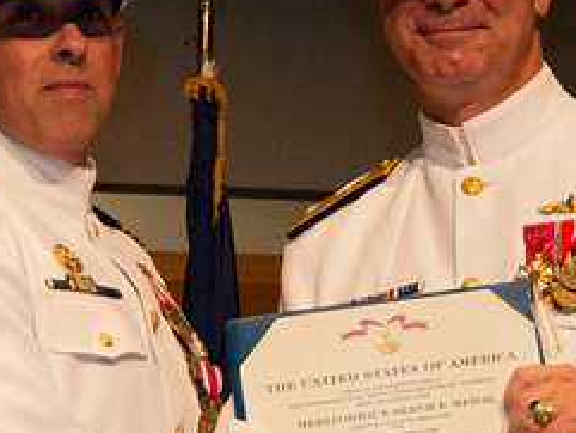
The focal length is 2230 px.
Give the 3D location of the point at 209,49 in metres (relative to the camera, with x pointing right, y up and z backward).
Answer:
(-0.14, 0.31, -4.08)

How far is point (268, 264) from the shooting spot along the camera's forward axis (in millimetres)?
4773

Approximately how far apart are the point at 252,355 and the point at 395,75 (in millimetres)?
2003

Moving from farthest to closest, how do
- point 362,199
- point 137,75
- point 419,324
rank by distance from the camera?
point 137,75 → point 362,199 → point 419,324

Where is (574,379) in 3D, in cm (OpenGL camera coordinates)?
(37, -21, -288)

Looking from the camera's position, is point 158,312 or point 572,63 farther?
point 572,63

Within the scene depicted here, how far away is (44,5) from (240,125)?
1.64 metres

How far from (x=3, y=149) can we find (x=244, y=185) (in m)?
1.63

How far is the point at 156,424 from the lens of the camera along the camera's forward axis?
306 cm

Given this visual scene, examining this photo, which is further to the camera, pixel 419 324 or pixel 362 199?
pixel 362 199

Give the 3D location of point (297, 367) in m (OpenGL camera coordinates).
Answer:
(0.01, -0.20, -2.96)

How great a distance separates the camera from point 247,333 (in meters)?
2.98

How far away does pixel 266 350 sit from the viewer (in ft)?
9.73

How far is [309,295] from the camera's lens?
339 centimetres

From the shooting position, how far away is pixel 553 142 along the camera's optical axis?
324 centimetres

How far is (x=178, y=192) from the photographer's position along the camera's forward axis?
15.6ft

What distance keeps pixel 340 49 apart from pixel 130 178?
0.55m

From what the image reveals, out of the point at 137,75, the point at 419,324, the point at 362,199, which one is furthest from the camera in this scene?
the point at 137,75

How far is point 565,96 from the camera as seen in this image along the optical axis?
130 inches

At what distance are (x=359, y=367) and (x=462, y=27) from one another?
0.58 metres

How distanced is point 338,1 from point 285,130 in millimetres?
311

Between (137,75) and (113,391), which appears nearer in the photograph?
(113,391)

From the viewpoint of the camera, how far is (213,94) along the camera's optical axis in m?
4.09
